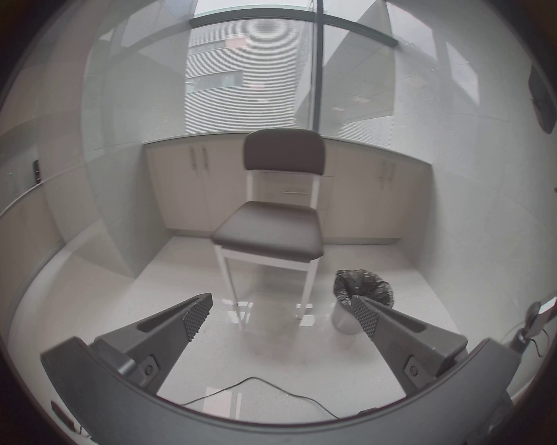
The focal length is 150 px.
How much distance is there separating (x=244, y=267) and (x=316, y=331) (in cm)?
57.0

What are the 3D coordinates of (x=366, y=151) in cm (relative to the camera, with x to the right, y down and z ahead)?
(53.7, -43.6, 77.6)

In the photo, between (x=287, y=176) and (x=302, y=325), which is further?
(x=287, y=176)

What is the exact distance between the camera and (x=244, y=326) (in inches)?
23.64

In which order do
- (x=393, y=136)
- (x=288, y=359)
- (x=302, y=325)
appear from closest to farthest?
(x=288, y=359), (x=302, y=325), (x=393, y=136)

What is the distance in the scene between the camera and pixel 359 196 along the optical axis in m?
0.928

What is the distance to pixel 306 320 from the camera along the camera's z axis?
641 millimetres

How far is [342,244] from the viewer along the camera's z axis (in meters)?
1.188

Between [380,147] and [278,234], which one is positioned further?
[380,147]

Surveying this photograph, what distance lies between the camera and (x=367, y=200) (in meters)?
0.939

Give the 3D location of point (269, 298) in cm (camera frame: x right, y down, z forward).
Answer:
(-4.8, 40.5, 74.9)

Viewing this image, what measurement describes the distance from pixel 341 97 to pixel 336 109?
4.62 inches

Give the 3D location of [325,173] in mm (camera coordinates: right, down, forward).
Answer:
(285, -298, 863)

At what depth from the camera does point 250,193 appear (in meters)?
0.778

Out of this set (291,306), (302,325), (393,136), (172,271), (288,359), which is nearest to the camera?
(288,359)

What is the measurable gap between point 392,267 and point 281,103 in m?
1.586

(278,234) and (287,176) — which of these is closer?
(278,234)

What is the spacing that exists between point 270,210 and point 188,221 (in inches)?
29.14

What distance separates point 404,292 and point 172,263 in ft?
5.191

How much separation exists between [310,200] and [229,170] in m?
0.538

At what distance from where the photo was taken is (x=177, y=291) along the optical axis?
714 mm

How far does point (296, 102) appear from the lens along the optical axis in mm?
1045

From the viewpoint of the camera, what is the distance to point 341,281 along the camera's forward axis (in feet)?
1.782
